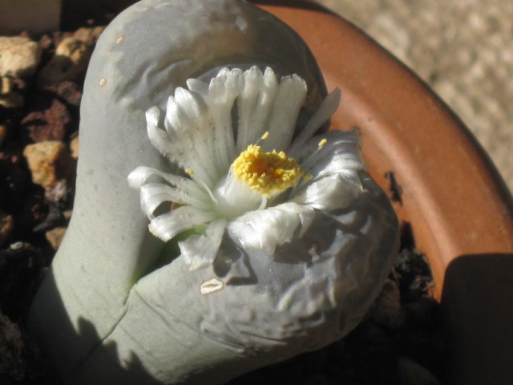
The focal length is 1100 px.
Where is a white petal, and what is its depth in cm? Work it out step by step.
Pixel: (224, 114)
Endpoints: (221, 172), (226, 69)
Apparent span = sqrt((226 - 221)**2 + (172 - 69)**2) = 103 px
Real span ~ 1.2 cm
Distance = focal length * real span / apparent span = 1100 * 1.2 / 103 = 12.8 cm
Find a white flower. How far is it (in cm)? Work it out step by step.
Pixel: (244, 164)
Endpoints: (133, 187), (357, 139)
Apparent span = sqrt((357 - 133)**2 + (187 - 139)**2) = 229 px
Real span ~ 2.6 cm
Distance = focal length * real span / apparent span = 1100 * 2.6 / 229 = 12.5 cm
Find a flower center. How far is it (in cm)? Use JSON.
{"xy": [266, 170], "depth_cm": 12.5}
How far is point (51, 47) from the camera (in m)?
0.190
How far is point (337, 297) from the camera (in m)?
0.122
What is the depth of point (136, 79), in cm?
12.6
